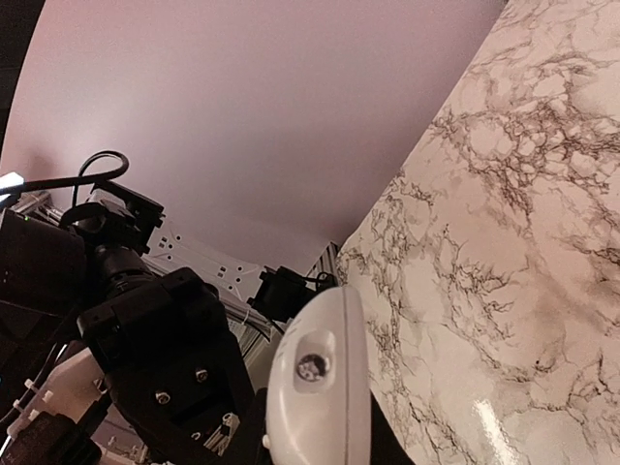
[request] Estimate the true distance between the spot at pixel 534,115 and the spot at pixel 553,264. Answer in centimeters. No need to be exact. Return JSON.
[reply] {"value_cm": 21}
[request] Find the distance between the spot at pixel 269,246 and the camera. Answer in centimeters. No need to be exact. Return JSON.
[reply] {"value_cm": 79}
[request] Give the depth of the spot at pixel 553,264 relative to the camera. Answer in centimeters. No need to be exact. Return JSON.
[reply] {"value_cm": 24}
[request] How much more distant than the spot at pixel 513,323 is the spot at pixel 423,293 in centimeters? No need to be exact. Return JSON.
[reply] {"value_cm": 14}
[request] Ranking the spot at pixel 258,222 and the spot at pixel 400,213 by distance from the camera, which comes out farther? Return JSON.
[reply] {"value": "spot at pixel 258,222"}
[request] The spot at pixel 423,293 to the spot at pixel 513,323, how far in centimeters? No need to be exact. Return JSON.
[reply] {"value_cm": 15}
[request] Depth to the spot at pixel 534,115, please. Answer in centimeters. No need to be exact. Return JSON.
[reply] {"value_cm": 33}
